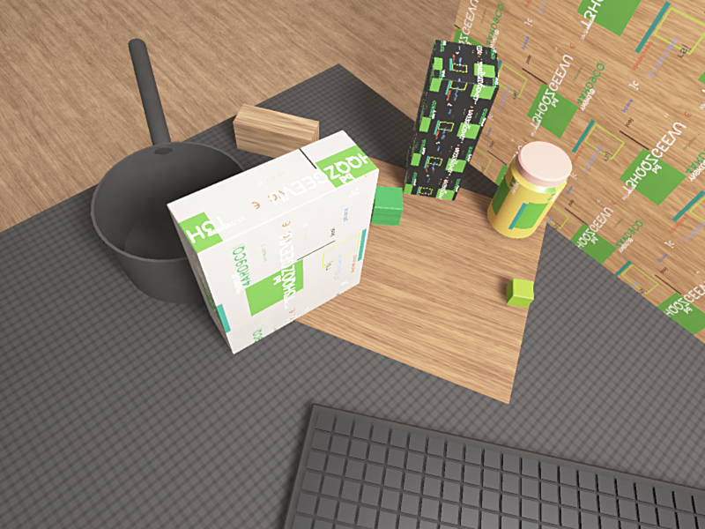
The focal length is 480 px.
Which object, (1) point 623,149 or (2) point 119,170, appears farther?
(1) point 623,149

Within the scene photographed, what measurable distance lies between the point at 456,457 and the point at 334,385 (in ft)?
0.476

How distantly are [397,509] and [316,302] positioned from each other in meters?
0.232

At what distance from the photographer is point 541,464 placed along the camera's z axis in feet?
1.581

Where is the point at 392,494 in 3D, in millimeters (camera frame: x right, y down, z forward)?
(38, 218, 457)

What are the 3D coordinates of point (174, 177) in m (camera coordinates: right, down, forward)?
(-0.226, -0.110, 0.612)

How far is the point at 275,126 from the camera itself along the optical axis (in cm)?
66.1

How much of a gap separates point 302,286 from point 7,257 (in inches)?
14.60

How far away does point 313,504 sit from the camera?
0.447 metres

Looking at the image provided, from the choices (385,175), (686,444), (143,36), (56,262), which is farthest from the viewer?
(143,36)

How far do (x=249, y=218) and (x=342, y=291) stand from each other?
221 millimetres

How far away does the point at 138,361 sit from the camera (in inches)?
20.63

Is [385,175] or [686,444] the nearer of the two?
[686,444]

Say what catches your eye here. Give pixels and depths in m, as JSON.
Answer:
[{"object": "pot", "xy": [147, 196], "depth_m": 0.609}, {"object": "box", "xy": [450, 117], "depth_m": 0.559}, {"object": "cube", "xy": [519, 293], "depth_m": 0.577}]

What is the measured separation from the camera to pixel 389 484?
46.1 cm

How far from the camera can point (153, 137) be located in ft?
1.876

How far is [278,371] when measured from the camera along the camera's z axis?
529mm

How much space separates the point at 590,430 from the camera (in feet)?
1.709
